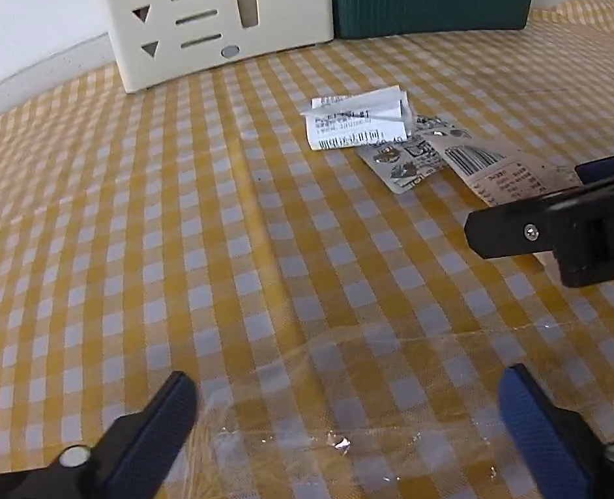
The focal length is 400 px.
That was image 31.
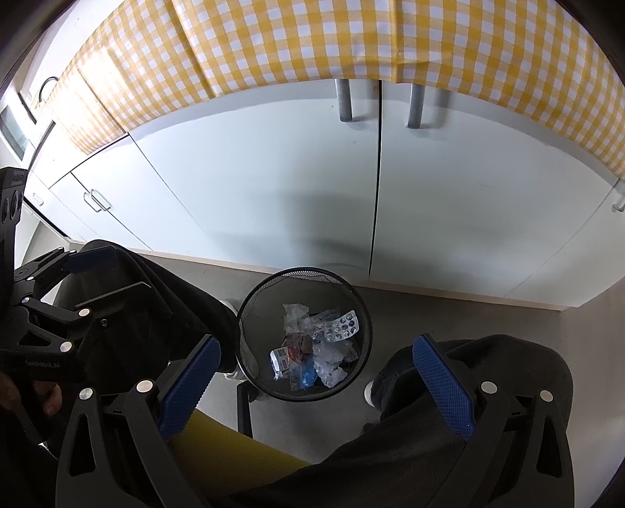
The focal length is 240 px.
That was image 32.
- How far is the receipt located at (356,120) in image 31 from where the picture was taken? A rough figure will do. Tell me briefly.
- Approximately 20 centimeters.
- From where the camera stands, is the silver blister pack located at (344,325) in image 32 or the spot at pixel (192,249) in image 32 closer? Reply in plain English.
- The silver blister pack located at (344,325) in image 32, I think.
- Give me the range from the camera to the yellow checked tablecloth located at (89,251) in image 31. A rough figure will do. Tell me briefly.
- About 19 centimeters from the camera.
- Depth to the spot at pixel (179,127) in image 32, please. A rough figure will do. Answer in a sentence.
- I'd say 30 centimeters.
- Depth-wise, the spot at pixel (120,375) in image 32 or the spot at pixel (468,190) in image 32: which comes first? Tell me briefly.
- the spot at pixel (120,375) in image 32
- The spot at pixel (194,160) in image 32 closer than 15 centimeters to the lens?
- No
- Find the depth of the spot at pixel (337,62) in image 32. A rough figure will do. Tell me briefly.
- About 16 centimeters.
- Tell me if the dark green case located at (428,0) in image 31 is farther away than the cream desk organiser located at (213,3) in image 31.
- Yes
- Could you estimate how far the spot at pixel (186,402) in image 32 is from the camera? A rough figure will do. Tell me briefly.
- Estimated at 7 centimeters.
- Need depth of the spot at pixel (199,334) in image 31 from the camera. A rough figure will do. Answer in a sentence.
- Its depth is about 15 centimeters.
